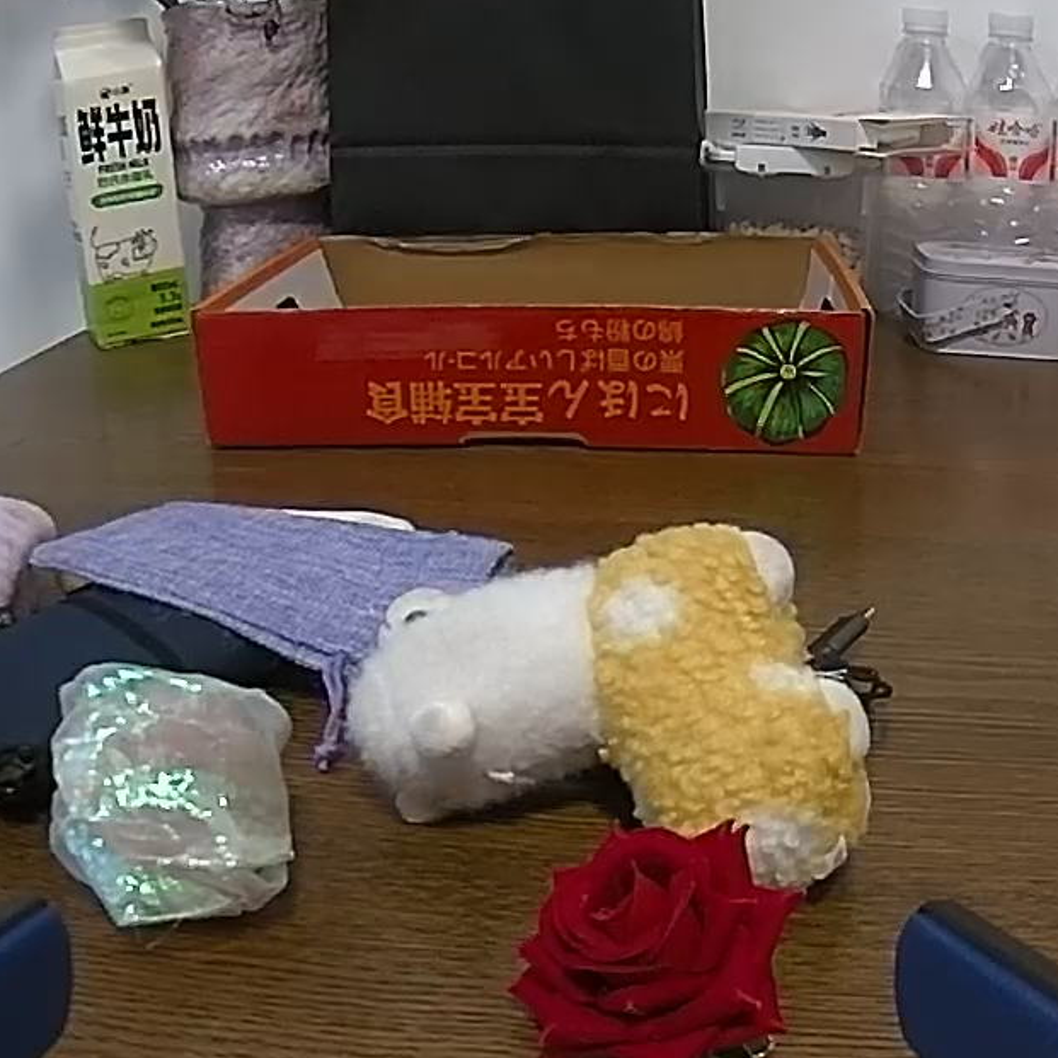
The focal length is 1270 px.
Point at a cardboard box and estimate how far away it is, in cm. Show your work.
Pixel: (517, 338)
Endpoints: (196, 336), (867, 344)
Size in pixels = √((867 - 196)² + (344 - 336)²) = 671 px
True size ≈ 32.2 cm
Distance from the camera = focal length × true size / size in pixels = 1270 × 32.2 / 671 = 60.9 cm
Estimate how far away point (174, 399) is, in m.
0.728
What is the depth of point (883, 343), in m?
0.788
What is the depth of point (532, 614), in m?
0.322
